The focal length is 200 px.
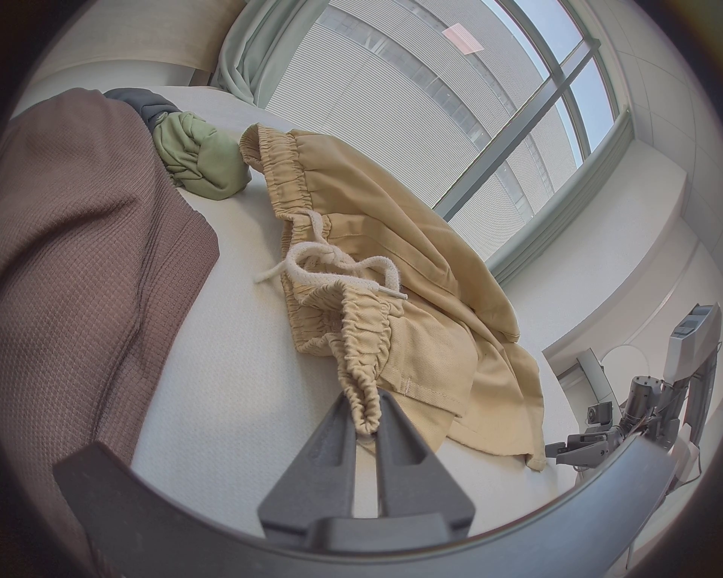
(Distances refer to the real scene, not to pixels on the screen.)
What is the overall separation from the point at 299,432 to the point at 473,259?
0.663 ft

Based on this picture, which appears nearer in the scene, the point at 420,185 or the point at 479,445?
the point at 479,445

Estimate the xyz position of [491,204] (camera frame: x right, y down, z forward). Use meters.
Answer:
(0.990, -0.645, 1.244)

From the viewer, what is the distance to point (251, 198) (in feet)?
0.551

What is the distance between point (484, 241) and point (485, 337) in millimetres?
1638

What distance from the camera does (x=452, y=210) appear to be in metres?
1.258

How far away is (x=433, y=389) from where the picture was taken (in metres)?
0.098

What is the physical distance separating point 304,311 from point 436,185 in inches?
57.43

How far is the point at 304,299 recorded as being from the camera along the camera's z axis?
106mm

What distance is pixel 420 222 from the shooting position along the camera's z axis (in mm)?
163

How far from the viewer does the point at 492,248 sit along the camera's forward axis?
59.99 inches

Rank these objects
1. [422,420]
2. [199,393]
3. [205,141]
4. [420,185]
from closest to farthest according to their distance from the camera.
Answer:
[199,393] < [422,420] < [205,141] < [420,185]

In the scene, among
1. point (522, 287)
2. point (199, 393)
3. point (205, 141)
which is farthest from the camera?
point (522, 287)

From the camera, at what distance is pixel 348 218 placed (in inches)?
5.43

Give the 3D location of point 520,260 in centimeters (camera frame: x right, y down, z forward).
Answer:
(146.7, -26.8, 148.6)

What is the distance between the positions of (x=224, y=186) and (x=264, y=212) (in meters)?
0.044

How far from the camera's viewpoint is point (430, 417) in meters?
0.092

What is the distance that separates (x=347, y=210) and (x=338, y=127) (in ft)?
3.671

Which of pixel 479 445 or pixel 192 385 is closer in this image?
pixel 192 385

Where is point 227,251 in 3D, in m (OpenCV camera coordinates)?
(-0.091, -0.025, 0.115)

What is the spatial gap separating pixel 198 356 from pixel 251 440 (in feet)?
0.145

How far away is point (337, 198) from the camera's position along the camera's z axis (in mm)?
133
